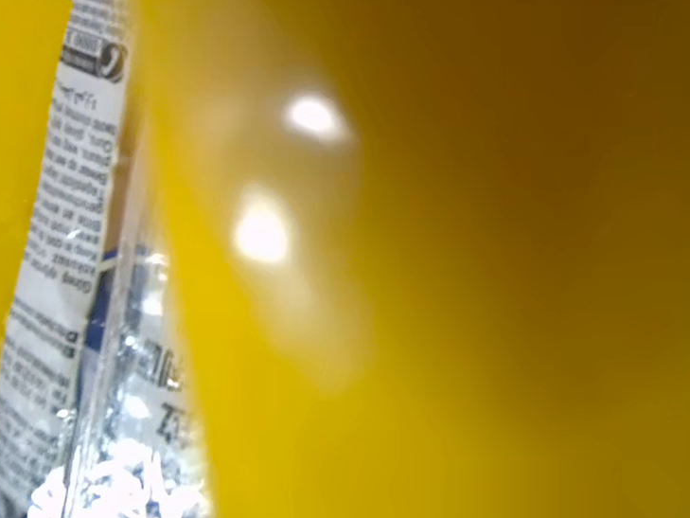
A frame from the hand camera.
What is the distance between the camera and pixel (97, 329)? around 0.136m
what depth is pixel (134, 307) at around 0.131m
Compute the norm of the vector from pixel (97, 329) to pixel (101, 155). around 0.031m
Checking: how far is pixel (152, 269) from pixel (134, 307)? around 0.008m
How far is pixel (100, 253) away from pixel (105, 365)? around 0.020m
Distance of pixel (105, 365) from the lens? around 0.135m
